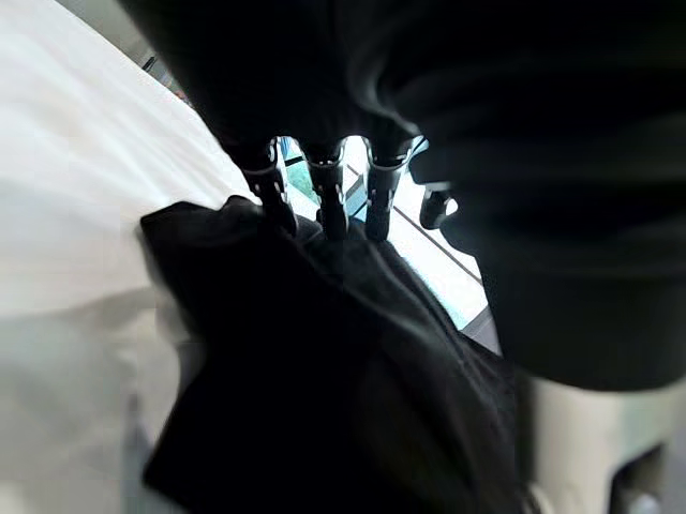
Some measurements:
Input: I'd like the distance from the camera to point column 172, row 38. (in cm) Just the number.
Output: 6.4
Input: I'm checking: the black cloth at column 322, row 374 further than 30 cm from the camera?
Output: No.
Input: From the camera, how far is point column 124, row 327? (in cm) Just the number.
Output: 11.8
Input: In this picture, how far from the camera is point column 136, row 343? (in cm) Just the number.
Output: 11.7
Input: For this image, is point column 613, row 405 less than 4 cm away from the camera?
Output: No.
